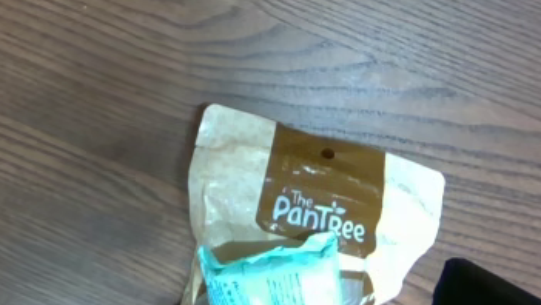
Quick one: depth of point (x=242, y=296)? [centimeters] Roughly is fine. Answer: 29 centimeters.
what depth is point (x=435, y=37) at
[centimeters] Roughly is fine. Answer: 33 centimeters.
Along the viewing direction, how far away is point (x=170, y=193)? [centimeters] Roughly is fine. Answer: 32 centimeters.
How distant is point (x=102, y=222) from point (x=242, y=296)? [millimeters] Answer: 104 millimeters.
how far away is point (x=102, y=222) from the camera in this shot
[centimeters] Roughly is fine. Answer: 32 centimeters.
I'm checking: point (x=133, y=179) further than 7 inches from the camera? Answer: Yes.
